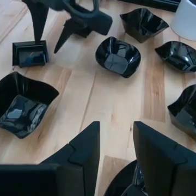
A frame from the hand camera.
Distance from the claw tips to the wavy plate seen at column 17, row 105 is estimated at 0.221 m.
